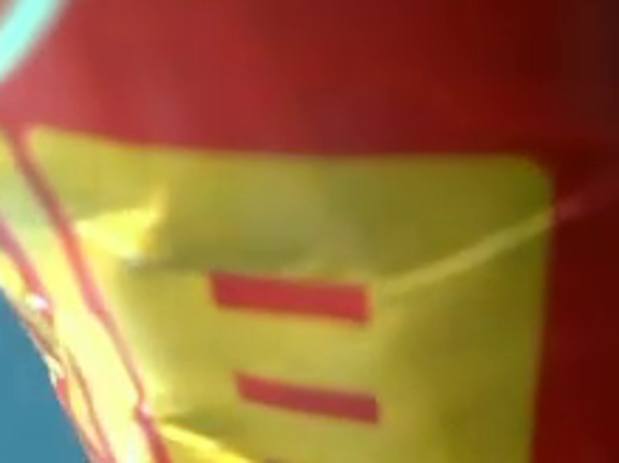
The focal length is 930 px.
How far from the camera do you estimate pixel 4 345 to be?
0.22m

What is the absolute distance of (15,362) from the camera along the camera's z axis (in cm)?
21.8

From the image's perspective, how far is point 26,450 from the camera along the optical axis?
0.20 m

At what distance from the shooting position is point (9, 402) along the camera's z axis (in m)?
0.21
